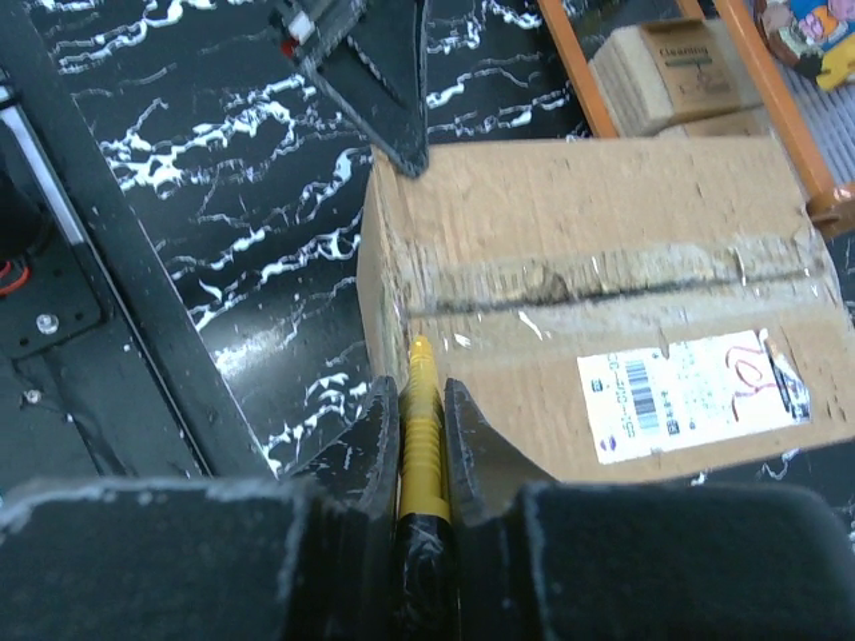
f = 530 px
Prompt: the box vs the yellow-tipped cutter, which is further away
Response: box

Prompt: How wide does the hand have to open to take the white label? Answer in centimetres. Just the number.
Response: 5

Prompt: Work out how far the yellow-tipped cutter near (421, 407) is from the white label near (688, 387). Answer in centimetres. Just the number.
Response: 19

